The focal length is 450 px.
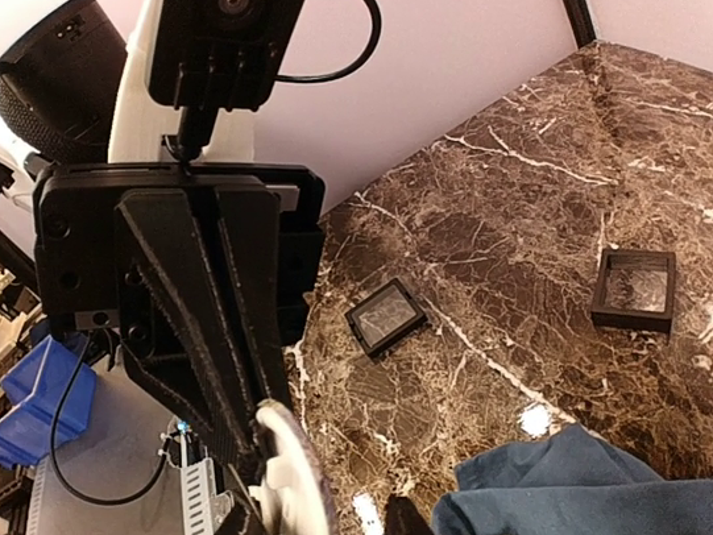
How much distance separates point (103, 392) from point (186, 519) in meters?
0.35

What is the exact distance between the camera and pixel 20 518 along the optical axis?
0.52 m

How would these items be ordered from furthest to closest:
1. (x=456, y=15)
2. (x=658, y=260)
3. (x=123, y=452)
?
(x=456, y=15)
(x=123, y=452)
(x=658, y=260)

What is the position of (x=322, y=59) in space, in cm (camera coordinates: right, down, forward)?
(-4.3, -28.4, 57.3)

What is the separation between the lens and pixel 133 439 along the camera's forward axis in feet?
1.71

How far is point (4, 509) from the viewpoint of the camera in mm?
547

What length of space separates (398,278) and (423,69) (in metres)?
0.33

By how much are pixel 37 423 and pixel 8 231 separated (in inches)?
12.05

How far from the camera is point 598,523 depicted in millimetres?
189

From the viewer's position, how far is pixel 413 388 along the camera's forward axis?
15.39 inches

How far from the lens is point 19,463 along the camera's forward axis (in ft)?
1.90

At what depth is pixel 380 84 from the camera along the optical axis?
607 millimetres

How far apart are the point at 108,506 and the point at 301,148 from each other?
0.55 meters

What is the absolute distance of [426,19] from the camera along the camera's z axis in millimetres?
580

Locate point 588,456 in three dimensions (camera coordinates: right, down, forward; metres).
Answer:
(0.148, 0.116, 0.241)

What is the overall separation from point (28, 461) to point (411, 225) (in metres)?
0.74

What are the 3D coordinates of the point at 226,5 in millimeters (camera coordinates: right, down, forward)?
(-31, -64, 95)

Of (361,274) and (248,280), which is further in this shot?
(361,274)

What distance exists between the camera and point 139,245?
0.349ft

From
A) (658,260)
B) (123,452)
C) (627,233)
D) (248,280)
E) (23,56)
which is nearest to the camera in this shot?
(248,280)

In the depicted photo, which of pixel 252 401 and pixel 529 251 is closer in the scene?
pixel 252 401

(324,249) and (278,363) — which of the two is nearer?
(278,363)
